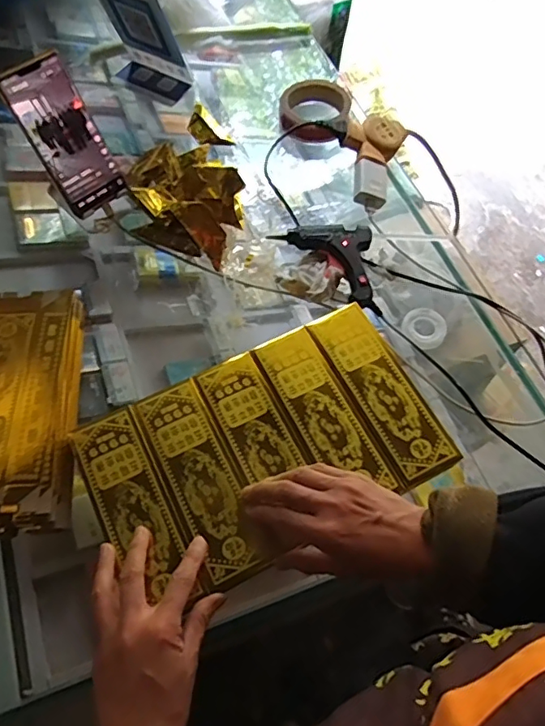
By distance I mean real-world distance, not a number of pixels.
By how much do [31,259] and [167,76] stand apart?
0.345 m

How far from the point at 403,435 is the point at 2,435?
0.385 meters

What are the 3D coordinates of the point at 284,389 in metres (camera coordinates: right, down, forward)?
(0.012, 0.026, 0.530)

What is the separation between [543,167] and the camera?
174.1 centimetres

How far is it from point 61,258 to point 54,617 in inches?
17.41

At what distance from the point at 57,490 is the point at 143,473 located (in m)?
0.082

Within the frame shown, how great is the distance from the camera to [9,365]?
1.788ft

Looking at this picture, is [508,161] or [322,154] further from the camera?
[508,161]

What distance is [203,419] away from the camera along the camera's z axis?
515mm

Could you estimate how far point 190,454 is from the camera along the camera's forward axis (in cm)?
49.9

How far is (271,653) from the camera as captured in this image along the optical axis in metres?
1.155

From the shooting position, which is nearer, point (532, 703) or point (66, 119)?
point (532, 703)

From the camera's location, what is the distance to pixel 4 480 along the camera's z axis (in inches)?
19.38

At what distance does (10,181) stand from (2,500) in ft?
1.595

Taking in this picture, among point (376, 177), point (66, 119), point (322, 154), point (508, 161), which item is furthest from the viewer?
point (508, 161)

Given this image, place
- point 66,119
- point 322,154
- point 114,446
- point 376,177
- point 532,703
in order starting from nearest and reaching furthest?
point 532,703, point 114,446, point 66,119, point 376,177, point 322,154

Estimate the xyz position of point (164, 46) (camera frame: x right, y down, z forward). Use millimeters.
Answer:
(-152, -443, 742)

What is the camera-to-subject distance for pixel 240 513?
476mm

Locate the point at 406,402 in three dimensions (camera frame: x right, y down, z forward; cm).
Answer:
(13.2, 3.9, 52.3)

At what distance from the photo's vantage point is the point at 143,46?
0.762 metres

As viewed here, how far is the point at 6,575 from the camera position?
497 mm

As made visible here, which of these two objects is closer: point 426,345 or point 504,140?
point 426,345

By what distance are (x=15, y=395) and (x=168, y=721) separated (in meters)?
0.326
